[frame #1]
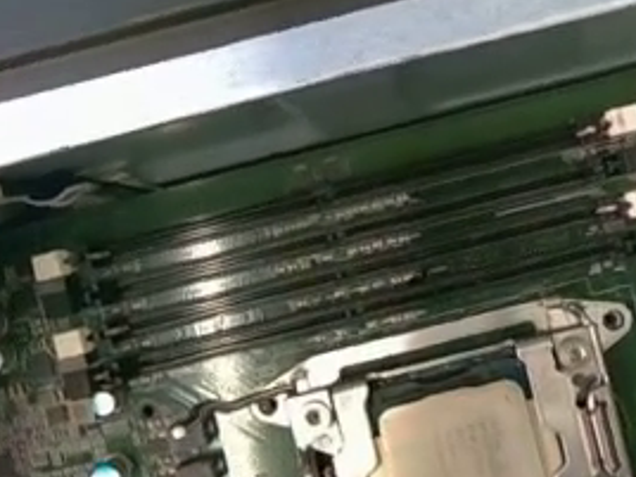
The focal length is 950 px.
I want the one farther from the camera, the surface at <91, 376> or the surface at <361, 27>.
the surface at <91, 376>

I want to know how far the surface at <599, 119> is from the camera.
9.0 inches

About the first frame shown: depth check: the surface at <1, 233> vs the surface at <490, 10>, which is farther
the surface at <1, 233>

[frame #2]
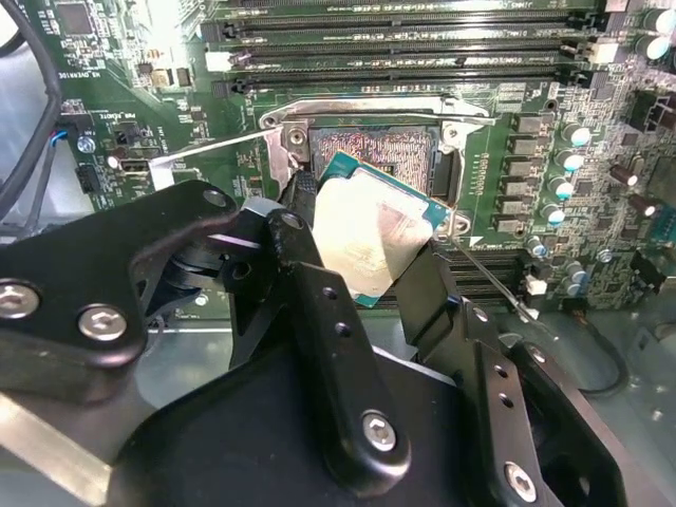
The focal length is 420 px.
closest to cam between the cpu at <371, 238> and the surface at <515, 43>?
the cpu at <371, 238>

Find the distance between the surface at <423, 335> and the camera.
5.0 inches

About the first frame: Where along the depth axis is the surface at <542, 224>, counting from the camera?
9.5 inches

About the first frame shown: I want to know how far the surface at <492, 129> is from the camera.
9.5 inches

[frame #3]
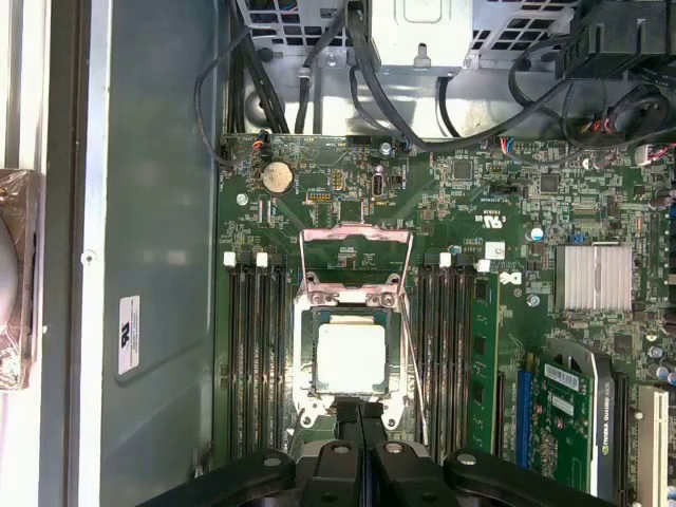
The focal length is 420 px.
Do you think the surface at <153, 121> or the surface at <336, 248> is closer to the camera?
the surface at <153, 121>

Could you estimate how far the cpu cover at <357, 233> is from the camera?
10.8 inches

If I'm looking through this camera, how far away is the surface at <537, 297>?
10.8 inches

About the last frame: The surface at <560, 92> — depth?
10.2 inches

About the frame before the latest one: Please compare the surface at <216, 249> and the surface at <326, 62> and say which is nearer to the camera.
the surface at <216, 249>

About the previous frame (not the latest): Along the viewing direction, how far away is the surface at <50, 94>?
6.6 inches

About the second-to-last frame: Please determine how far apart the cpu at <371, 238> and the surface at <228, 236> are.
2.3 inches

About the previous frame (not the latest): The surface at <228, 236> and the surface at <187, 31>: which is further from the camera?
the surface at <187, 31>

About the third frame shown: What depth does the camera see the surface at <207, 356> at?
10.7 inches

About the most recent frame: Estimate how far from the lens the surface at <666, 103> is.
10.3 inches

